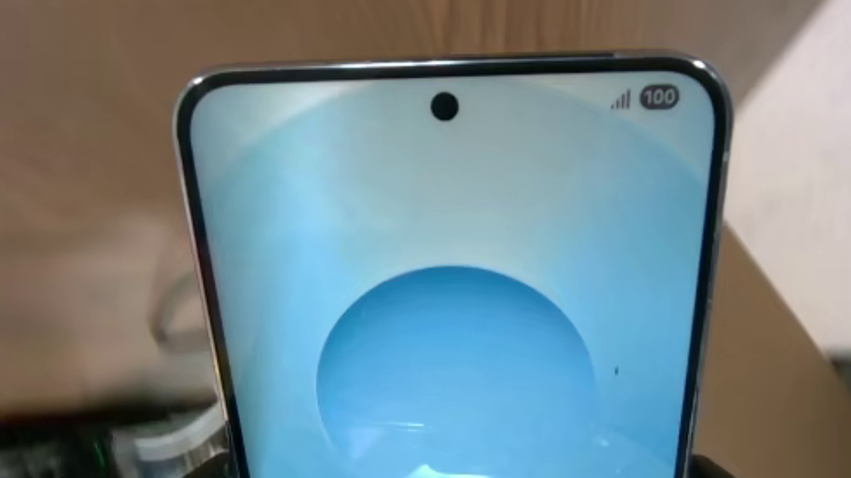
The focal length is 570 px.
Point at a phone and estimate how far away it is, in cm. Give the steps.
Pixel: (455, 209)
Edges: (211, 331), (706, 325)
Apparent span = sqrt((706 - 211)^2 + (331 - 325)^2) = 495 px
Actual span: about 6.9 cm
Depth = focal length * actual span / apparent span = 570 * 6.9 / 495 = 7.9 cm
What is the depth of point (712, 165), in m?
0.07
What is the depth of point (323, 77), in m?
0.07
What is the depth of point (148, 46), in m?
0.18
